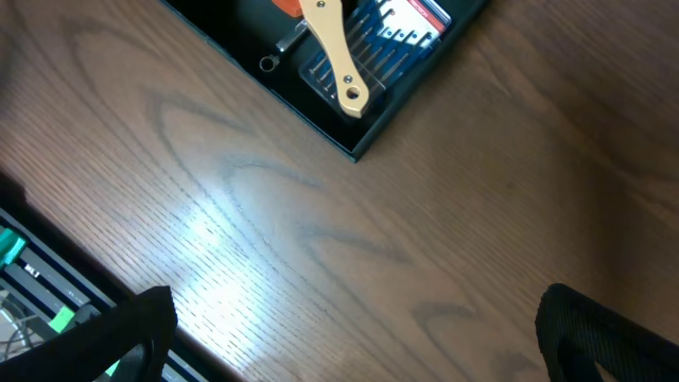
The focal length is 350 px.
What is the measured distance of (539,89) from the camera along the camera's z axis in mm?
321

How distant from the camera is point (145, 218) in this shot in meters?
0.340

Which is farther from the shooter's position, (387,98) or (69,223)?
(69,223)

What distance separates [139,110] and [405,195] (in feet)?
0.896

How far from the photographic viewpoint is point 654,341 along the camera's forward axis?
0.061m

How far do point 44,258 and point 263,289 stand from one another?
0.710 feet

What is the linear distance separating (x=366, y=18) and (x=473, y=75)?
114 millimetres

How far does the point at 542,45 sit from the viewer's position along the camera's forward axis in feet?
1.049

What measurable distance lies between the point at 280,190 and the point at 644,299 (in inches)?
14.28

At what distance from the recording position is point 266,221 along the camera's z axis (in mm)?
336

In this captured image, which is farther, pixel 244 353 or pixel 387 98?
pixel 244 353

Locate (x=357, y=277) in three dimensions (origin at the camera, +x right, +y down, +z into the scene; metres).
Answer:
(0.020, 0.085, 0.334)

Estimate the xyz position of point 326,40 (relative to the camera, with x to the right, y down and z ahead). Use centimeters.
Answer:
(-0.8, -12.4, 28.7)

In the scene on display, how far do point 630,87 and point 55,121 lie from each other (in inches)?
21.88

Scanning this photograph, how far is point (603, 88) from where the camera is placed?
0.319 meters

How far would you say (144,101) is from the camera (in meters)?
0.336

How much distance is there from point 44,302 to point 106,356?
1.215ft

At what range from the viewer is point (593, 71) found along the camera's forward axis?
12.55 inches

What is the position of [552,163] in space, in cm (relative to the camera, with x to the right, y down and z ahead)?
(20.4, -2.4, 32.4)

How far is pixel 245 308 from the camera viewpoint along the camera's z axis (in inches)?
13.37
